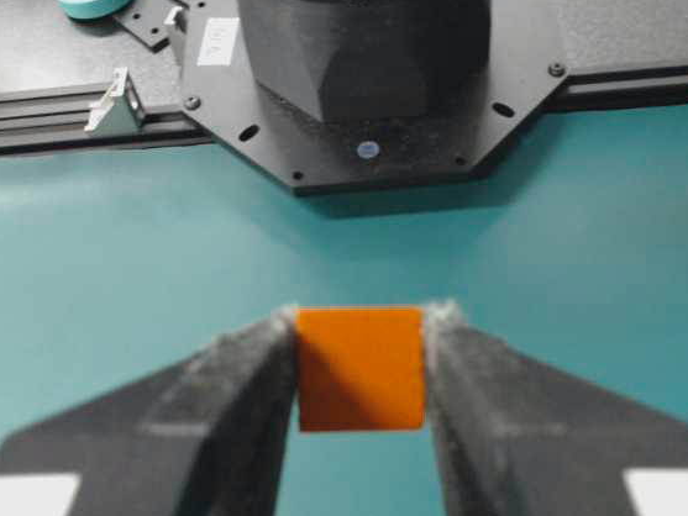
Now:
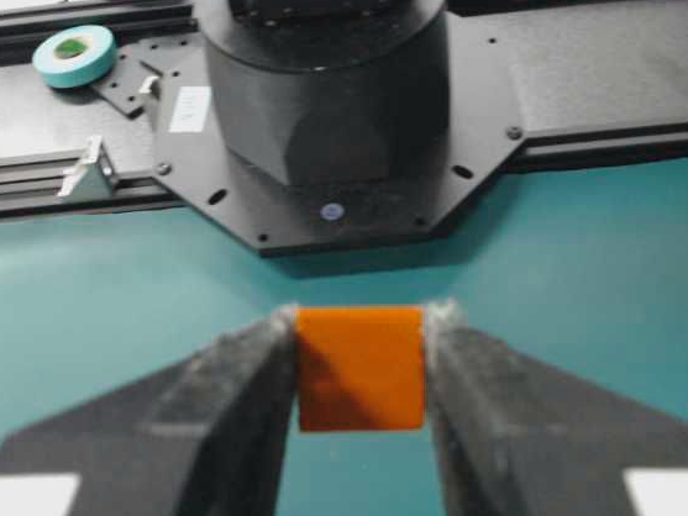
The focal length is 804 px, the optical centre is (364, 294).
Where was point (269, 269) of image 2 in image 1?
[305, 209]
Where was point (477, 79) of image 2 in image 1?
[517, 13]
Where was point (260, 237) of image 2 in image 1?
[294, 175]
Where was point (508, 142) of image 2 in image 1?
[549, 79]
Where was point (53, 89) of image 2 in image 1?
[73, 20]
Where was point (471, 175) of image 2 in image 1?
[511, 114]
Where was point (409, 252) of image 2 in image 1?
[446, 192]
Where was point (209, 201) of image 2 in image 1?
[240, 138]
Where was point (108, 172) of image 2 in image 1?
[135, 106]
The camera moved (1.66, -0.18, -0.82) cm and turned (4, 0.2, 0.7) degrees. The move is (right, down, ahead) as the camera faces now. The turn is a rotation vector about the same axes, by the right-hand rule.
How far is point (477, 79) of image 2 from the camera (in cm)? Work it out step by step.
Same point in image 1: (517, 13)
Lens distortion: small
Corrected for the turn = (517, 13) rotated by (-4, -0.2, -0.7) degrees = (508, 73)
Shift in x = 508 - 477 = 31 px
Pixels from centre = 508 - 364 = 144 px
Depth = (focal length * move right - pixels from centre * move ahead) / shift = (804 * 1.66 - 144 * (-0.82)) / 31 = (1334.64 - (-118.08)) / 31 = 1452.72 / 31 = 46.9 cm
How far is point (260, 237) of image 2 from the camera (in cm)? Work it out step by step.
Same point in image 1: (294, 175)
Lens distortion: small
Corrected for the turn = (294, 175) rotated by (-4, -0.2, -0.7) degrees = (291, 233)
Shift in x = 291 - 260 = 31 px
Pixels from centre = 291 - 364 = -73 px
Depth = (focal length * move right - pixels from centre * move ahead) / shift = (804 * 1.66 - (-73) * (-0.82)) / 31 = (1334.64 - 59.86) / 31 = 1274.78 / 31 = 41.1 cm
